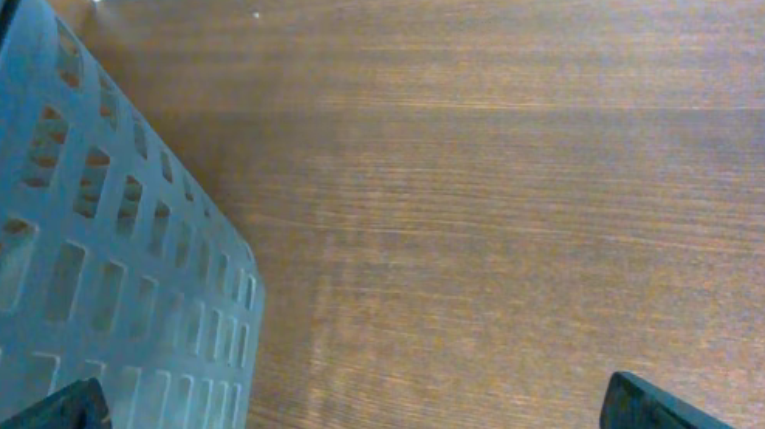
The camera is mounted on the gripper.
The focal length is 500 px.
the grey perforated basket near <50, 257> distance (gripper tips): 0.111 meters
